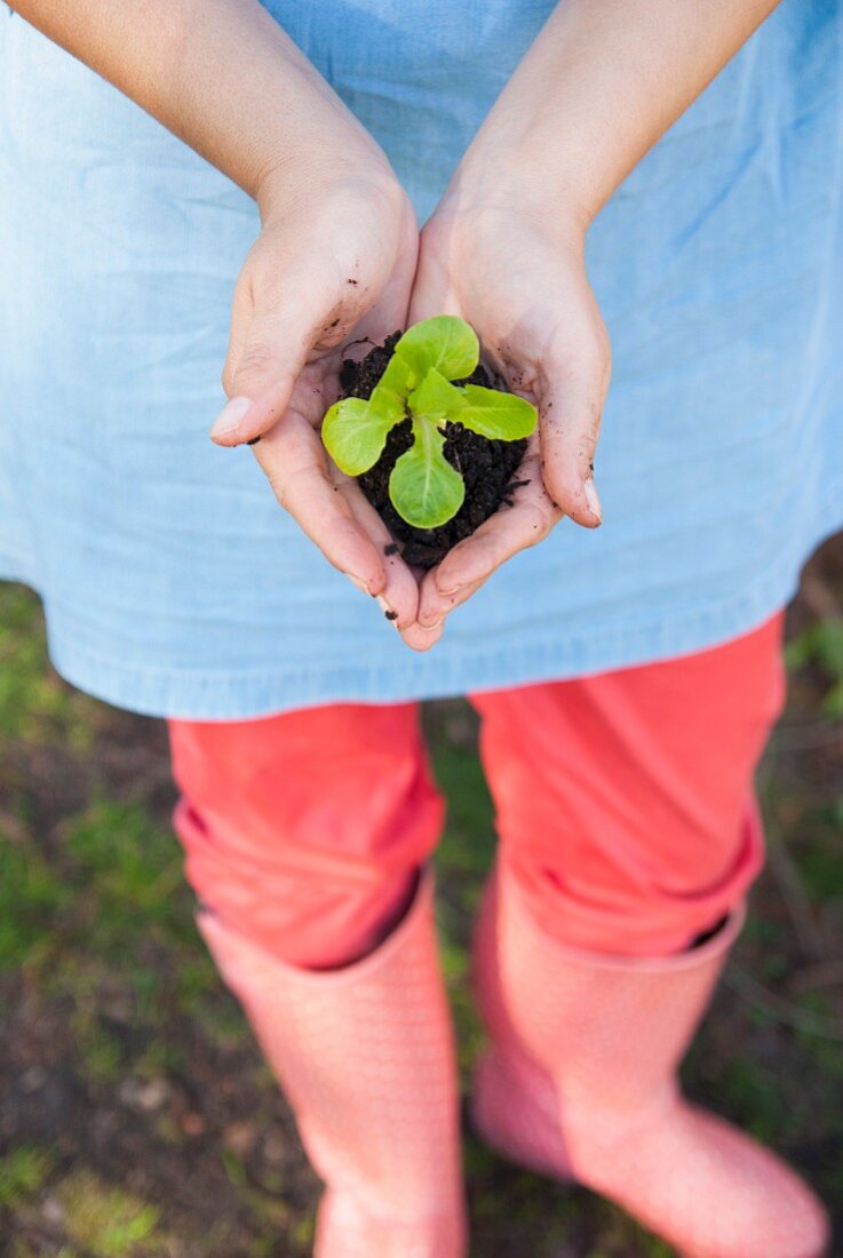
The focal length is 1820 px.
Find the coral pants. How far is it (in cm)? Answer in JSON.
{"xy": [557, 796], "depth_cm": 97.6}
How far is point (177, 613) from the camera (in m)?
0.901
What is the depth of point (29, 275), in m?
0.848
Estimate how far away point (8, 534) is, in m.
0.950
